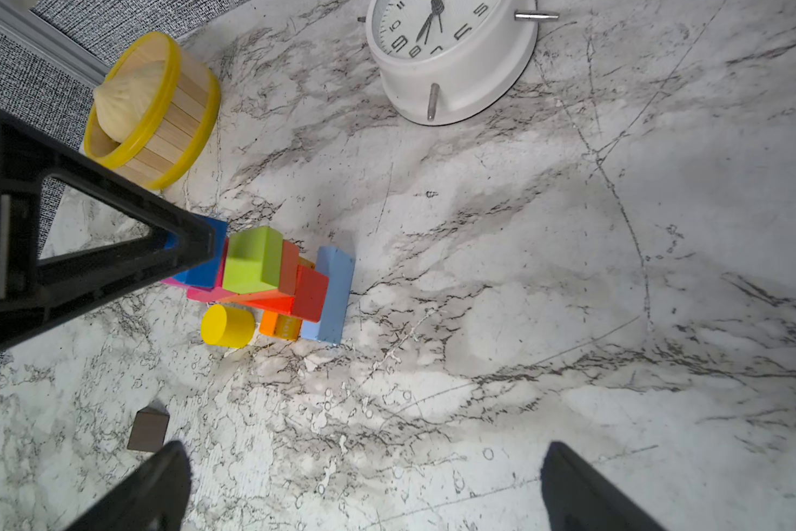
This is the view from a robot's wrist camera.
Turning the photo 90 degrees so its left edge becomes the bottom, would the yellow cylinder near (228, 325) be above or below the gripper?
Below
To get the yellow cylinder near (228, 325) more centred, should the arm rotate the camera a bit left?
Yes
